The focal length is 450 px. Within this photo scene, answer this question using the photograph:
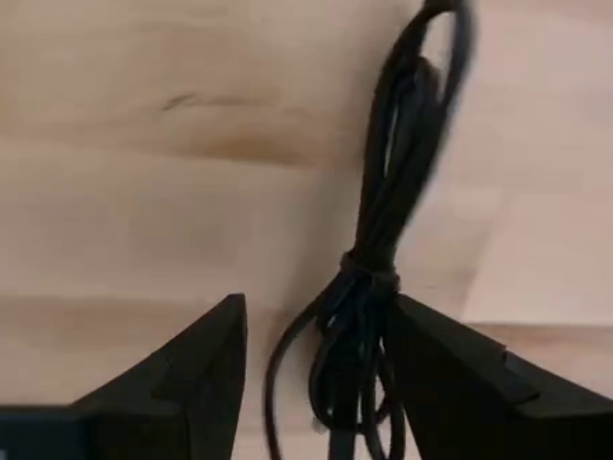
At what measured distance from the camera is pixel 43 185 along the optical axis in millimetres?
99

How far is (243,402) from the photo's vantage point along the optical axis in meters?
0.13

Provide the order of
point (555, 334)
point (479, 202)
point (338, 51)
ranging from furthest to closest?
point (555, 334)
point (479, 202)
point (338, 51)

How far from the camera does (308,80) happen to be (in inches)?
4.09

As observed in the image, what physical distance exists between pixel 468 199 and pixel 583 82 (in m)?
0.04

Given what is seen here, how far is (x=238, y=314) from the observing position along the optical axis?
0.295ft

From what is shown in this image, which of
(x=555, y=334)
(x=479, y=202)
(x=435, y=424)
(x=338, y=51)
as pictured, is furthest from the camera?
(x=555, y=334)

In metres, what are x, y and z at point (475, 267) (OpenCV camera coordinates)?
(0.050, 0.011, 0.134)

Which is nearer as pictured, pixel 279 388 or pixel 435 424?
pixel 435 424

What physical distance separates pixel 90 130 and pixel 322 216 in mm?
59

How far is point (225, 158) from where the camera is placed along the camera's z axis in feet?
0.35

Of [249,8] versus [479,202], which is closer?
[249,8]

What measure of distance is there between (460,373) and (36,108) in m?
0.10

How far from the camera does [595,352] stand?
0.16m

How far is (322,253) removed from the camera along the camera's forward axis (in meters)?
0.12

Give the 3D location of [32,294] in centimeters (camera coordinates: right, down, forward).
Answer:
(-6.9, 1.6, 10.7)

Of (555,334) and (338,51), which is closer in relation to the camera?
(338,51)

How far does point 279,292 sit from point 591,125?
0.10 meters

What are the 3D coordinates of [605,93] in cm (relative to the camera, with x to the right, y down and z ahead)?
(7.9, -3.6, 12.3)

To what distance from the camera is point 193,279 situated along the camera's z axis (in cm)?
11.5

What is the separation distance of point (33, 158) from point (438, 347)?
0.09 metres

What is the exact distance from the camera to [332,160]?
112mm
